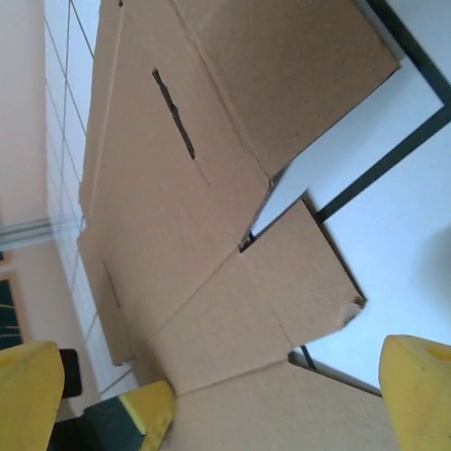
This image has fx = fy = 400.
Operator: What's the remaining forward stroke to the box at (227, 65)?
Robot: 0.106 meters
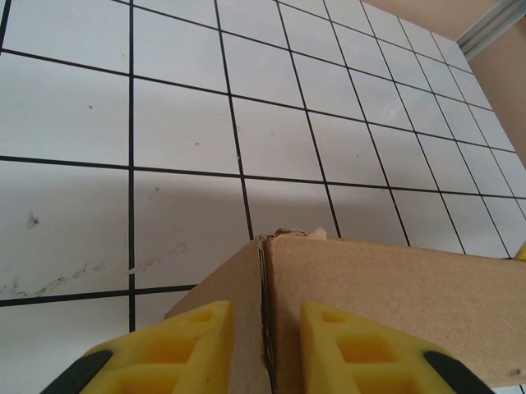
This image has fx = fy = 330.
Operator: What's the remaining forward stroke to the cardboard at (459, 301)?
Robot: 0.031 meters
